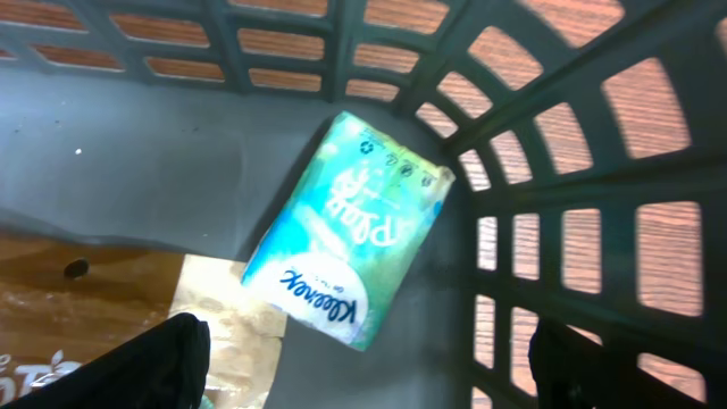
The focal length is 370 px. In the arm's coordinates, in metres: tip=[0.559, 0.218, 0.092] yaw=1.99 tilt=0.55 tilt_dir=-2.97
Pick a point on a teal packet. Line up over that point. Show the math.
Teal packet: pixel (329, 265)
Spot straight below the gripper: (346, 307)
Error right in the picture ~ -0.006 m
Error up in the picture ~ 0.016 m
Picture right, in the arm's axes = (cos(yaw), sin(yaw)) = (cos(1.99), sin(1.99)) = (-0.407, 0.913)
Picture up, in the arm's axes = (-sin(yaw), cos(yaw)) = (-0.913, -0.407)
Move = error right * picture right + error up * picture up = -0.006 * (-0.407, 0.913) + 0.016 * (-0.913, -0.407) = (-0.012, -0.012) m
Target = tip + move = (0.559, 0.218) + (-0.012, -0.012) = (0.547, 0.206) m
Length of the move = sqrt((-0.012)**2 + (-0.012)**2) = 0.017 m
Lined up before moving (within 0.02 m)? 0.017 < 0.02, so yes
